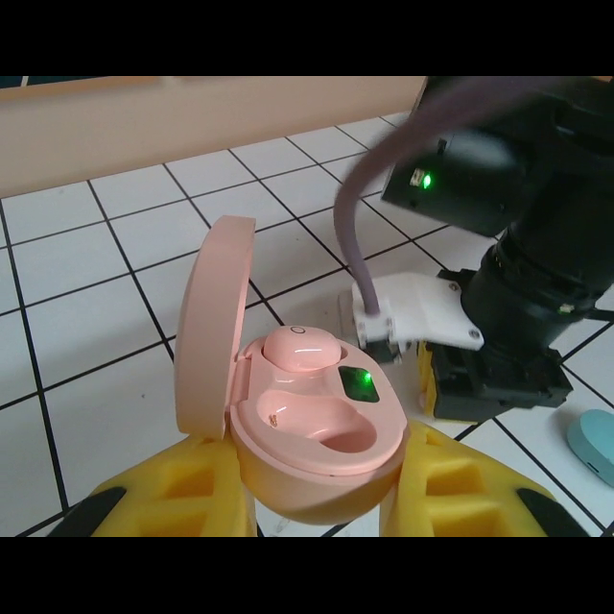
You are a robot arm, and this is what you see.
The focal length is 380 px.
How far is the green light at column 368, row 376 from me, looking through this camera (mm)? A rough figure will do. 98 mm
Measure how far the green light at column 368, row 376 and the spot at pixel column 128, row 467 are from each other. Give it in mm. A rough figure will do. 235 mm
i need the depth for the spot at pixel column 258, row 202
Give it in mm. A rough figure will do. 485 mm
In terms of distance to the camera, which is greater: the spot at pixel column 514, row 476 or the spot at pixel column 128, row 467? The spot at pixel column 128, row 467
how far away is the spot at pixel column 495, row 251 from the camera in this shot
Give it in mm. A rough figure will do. 207 mm
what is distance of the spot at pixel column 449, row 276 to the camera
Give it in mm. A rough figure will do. 255 mm
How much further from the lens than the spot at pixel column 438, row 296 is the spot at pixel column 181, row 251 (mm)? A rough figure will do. 184 mm
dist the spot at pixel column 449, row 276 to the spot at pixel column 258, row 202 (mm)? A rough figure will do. 300 mm
